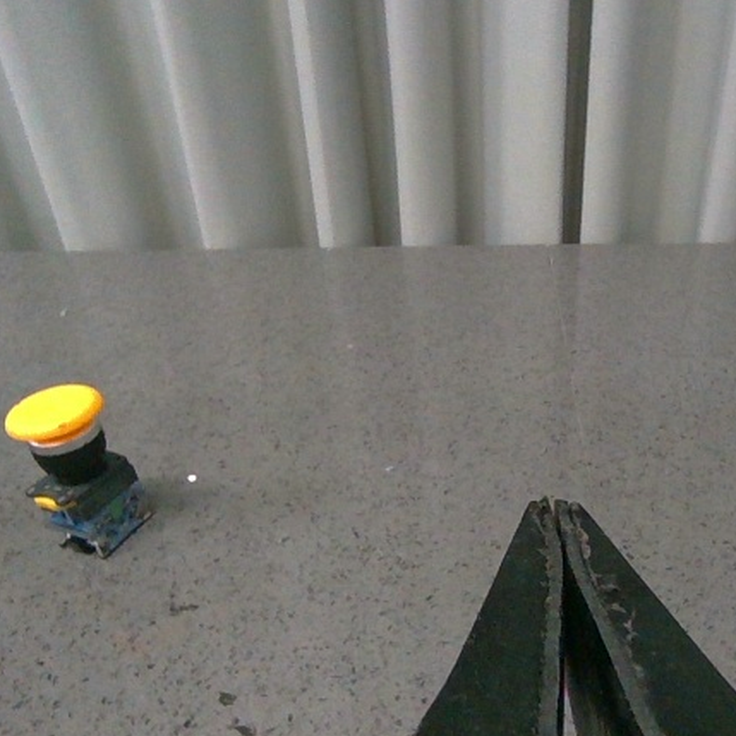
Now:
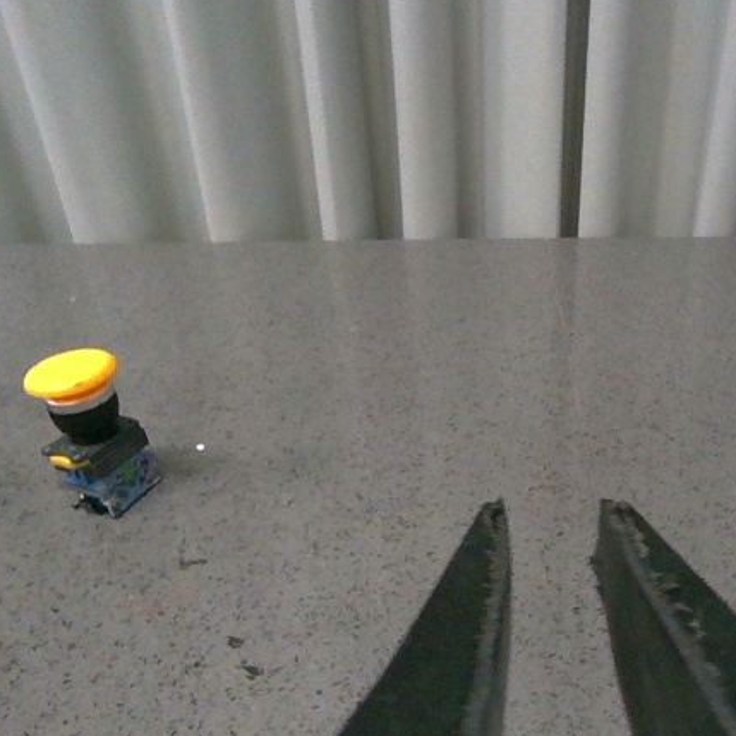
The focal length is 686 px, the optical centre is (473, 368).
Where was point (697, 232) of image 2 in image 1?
[702, 238]
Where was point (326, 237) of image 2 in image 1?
[323, 244]
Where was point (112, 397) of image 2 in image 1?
[98, 435]
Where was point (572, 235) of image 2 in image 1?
[574, 242]
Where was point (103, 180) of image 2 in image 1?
[94, 186]
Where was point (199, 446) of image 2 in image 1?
[191, 477]
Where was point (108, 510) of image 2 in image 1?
[97, 550]
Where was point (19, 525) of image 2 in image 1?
[4, 566]
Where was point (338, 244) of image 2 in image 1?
[335, 252]
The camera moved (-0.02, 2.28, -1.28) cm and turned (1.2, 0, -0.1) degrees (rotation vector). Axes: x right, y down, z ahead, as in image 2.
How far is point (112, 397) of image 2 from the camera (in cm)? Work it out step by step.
Match in image 1: (98, 435)
Lens distortion: small
Corrected for the turn = (98, 435) rotated by (-1.2, 0, 0.1) degrees = (97, 449)
Shift in y = 449 - 397 = 52 px
Pixels from centre = 449 - 368 = 81 px
Depth = (focal length × move down - pixels from centre × move ahead) / shift = (686 × 2.28 - 81 × (-1.28)) / 52 = (1564.08 - (-103.68)) / 52 = 1667.76 / 52 = 32.1 cm
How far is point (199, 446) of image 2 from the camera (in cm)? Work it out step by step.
Match in image 1: (191, 477)
Lens distortion: small
Corrected for the turn = (191, 477) rotated by (-1.2, 0, 0.1) degrees = (190, 491)
Shift in y = 491 - 446 = 45 px
Pixels from centre = 491 - 368 = 123 px
Depth = (focal length × move down - pixels from centre × move ahead) / shift = (686 × 2.28 - 123 × (-1.28)) / 45 = (1564.08 - (-157.44)) / 45 = 1721.52 / 45 = 38.3 cm
